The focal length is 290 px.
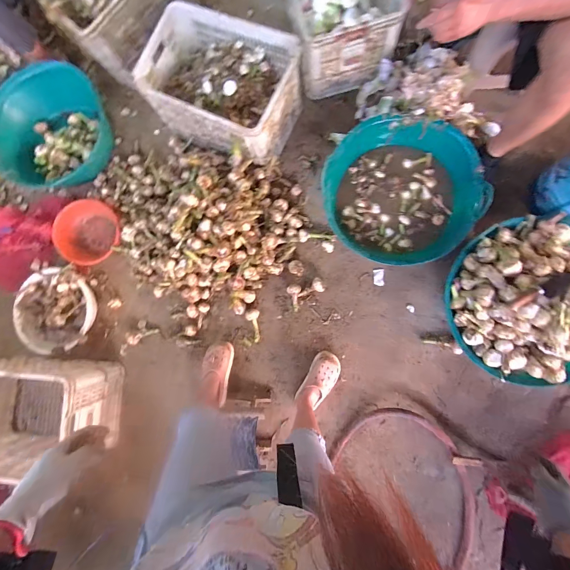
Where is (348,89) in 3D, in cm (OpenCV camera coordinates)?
(29.1, -89.9, 131.0)

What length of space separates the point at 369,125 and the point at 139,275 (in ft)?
3.734

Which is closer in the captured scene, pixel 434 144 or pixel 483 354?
pixel 483 354

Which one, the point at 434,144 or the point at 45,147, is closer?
the point at 434,144

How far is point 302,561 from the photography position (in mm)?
216

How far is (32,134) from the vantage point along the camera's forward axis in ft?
4.649

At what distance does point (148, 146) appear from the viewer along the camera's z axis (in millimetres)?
1413

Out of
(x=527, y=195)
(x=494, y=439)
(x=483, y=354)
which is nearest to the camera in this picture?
(x=483, y=354)

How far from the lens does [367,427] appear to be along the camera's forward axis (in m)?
1.196

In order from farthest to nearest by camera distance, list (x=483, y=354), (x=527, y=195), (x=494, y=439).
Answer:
(x=527, y=195), (x=494, y=439), (x=483, y=354)

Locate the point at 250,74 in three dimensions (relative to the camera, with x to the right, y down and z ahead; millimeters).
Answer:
(-135, -837, 1130)

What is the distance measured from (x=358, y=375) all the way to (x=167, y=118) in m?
1.377

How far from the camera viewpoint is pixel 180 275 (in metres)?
1.142

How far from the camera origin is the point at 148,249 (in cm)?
124.1

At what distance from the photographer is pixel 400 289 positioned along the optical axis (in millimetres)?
1219

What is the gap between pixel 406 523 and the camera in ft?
3.749

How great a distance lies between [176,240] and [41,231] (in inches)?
33.06

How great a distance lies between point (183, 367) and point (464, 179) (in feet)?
4.606

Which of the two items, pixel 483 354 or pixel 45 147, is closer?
pixel 483 354

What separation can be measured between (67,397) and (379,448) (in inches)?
48.16

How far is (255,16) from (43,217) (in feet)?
4.777

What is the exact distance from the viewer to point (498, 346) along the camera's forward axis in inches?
39.64

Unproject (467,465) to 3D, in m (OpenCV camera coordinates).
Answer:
(0.690, 0.681, 1.077)
